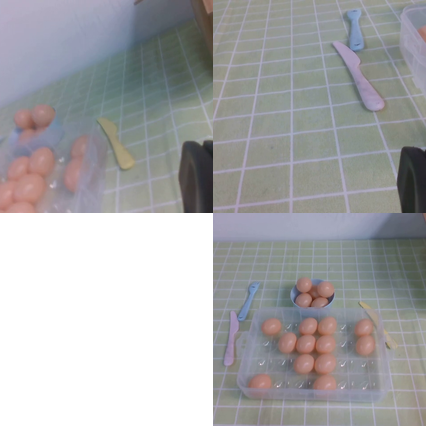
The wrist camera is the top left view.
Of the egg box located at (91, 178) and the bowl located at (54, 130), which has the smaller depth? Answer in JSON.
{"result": "egg box"}
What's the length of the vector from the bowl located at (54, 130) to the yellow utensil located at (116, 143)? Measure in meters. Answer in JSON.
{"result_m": 0.119}
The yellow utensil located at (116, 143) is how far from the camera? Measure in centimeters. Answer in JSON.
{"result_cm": 43.2}
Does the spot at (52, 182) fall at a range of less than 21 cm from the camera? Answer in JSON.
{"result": false}
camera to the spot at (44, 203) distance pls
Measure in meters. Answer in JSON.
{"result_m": 0.417}
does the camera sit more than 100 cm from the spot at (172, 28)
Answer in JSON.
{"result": false}
